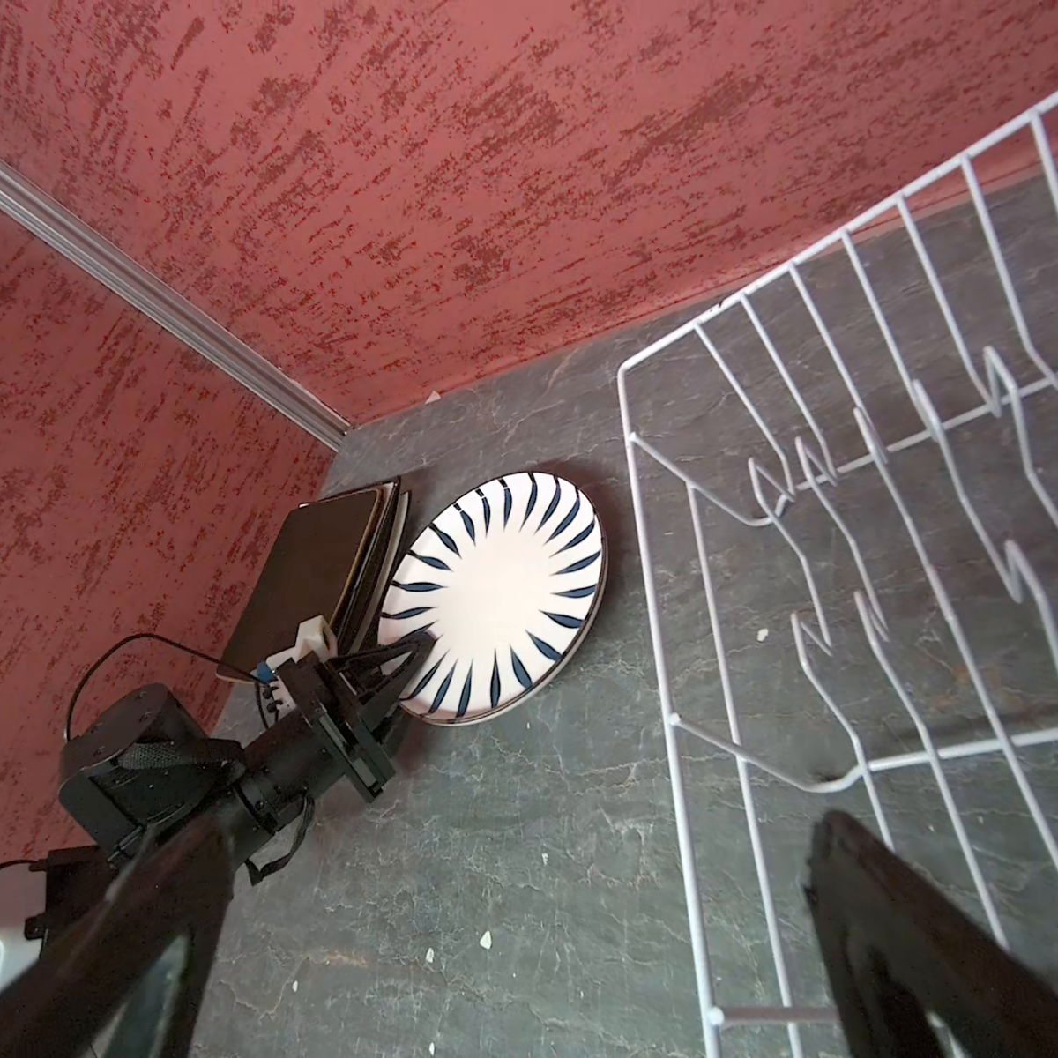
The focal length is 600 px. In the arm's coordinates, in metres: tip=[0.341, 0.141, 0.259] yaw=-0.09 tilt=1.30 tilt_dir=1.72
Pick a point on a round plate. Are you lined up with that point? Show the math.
Round plate: at (500, 570)
Spot straight below the gripper: (906, 994)
Offset right in the image ≈ -0.190 m
Offset up in the image ≈ 0.278 m
Image right, in the arm's axes = (cos(yaw), sin(yaw)) = (cos(-0.09), sin(-0.09)) = (0.996, -0.090)
Image up, in the arm's axes = (-sin(yaw), cos(yaw)) = (0.090, 0.996)
Move = offset right × image right + offset up × image up = -0.190 × (0.996, -0.090) + 0.278 × (0.090, 0.996) = (-0.164, 0.294) m
Goal = tip + move = (0.341, 0.141) + (-0.164, 0.294) = (0.177, 0.435) m
Distance to move = √((-0.164)² + 0.294²) = 0.337 m
Lined up (within 0.02 m)? 0.337 ≥ 0.02, so no
